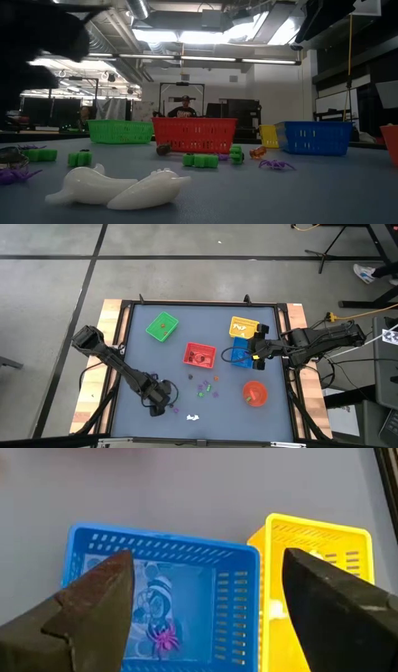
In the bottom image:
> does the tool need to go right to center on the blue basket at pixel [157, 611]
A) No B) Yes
A
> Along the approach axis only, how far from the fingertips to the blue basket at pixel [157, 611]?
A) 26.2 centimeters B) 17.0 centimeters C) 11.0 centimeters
B
